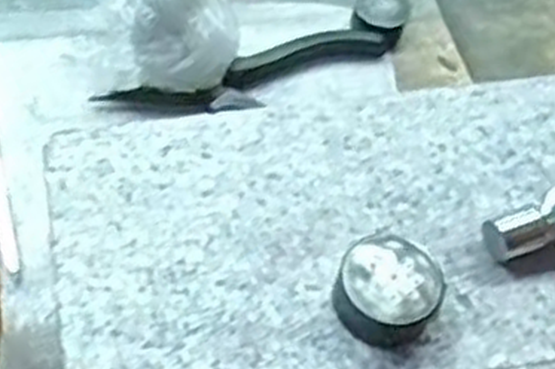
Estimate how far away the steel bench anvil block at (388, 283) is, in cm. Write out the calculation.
Opposite edges: (331, 291), (445, 291)
True size ≈ 4.3 cm
Size in the image = 445 − 331 = 114 px
Focal length ≈ 970 px
Distance from the camera = focal length × true size ÷ size in the image = 970 × 4.3 ÷ 114 = 36.6 cm
